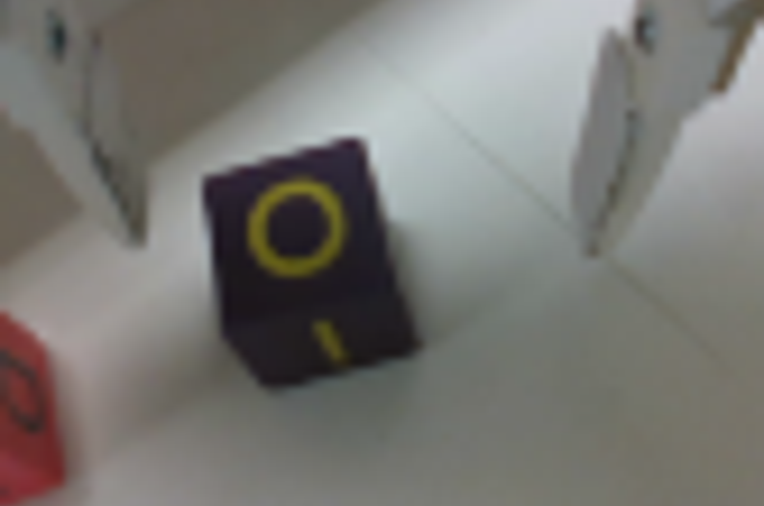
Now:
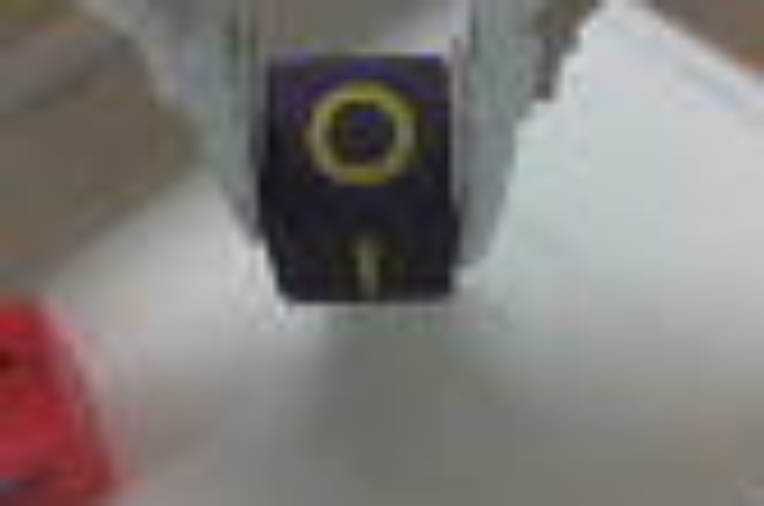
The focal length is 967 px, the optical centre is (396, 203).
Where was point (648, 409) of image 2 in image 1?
[660, 408]
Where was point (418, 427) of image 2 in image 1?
[394, 421]
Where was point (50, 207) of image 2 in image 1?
[43, 172]
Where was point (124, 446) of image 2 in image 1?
[90, 430]
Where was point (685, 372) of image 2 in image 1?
[710, 365]
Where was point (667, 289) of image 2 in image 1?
[699, 264]
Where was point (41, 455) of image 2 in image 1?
out of view
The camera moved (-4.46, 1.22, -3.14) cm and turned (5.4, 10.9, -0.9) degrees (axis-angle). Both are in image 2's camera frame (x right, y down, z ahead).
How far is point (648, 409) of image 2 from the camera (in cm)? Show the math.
Match in image 1: (660, 408)
Lens distortion: small
With the camera's turn undone = (660, 408) rotated by (-5.4, -10.9, 0.9) degrees = (470, 500)
Shift in x = 470 - 648 = -178 px
Pixels from centre = 470 - 396 = 74 px
Depth = (focal length * move right - pixels from centre * move ahead) / shift = (967 * (-4.46) - 74 * (-3.14)) / (-178) = (-4312.82 - (-232.36)) / (-178) = -4080.46 / (-178) = 22.9 cm
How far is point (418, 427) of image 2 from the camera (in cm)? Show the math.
Match in image 1: (394, 421)
Lens distortion: small
With the camera's turn undone = (394, 421) rotated by (-5.4, -10.9, 0.9) degrees = (201, 523)
Shift in x = 201 - 418 = -217 px
Pixels from centre = 201 - 396 = -195 px
Depth = (focal length * move right - pixels from centre * move ahead) / shift = (967 * (-4.46) - (-195) * (-3.14)) / (-217) = (-4312.82 - 612.3) / (-217) = -4925.12 / (-217) = 22.7 cm
